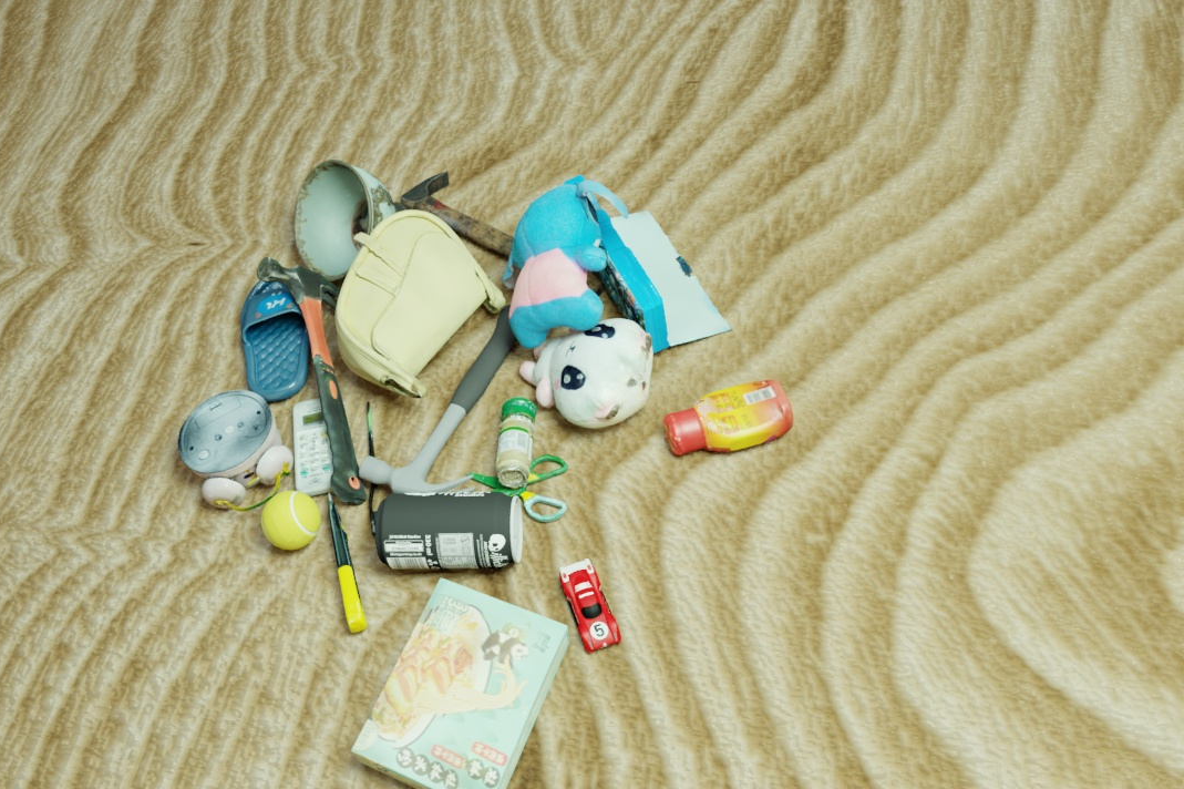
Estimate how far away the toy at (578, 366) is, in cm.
117.3
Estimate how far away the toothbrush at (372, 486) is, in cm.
118.4
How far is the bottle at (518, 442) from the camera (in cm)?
114.4
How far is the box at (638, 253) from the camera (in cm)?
125.2
